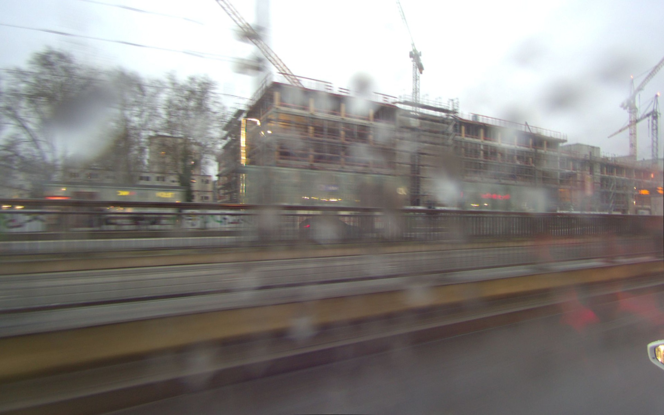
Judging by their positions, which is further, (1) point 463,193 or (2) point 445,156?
(2) point 445,156

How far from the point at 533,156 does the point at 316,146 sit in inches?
1589

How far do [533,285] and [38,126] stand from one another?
49.7m

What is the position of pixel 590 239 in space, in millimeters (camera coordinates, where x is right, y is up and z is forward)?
(5313, -580, 7073)

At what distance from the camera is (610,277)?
710 cm

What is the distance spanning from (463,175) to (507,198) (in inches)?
2008

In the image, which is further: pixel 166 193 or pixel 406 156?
pixel 406 156

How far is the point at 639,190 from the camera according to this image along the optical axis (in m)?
29.3

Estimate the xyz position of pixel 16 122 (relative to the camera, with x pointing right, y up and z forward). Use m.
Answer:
(-41.58, 10.99, 44.56)

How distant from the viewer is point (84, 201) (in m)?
20.3

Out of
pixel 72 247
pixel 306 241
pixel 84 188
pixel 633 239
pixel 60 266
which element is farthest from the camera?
pixel 84 188

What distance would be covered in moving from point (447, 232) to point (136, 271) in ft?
23.1

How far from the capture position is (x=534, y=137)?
18.2 m

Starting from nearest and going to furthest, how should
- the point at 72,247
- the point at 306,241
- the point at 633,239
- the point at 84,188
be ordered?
the point at 633,239
the point at 72,247
the point at 306,241
the point at 84,188

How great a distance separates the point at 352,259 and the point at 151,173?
58696mm

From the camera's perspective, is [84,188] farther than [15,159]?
No

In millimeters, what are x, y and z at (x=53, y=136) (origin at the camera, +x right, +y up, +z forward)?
(-38637, 9745, 46777)

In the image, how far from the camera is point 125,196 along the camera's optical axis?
21.5m

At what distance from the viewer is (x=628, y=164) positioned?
22.8 m

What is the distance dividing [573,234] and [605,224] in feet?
4.50

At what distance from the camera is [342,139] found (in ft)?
177

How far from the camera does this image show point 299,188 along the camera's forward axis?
12.7 meters

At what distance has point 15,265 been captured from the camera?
23.0 ft
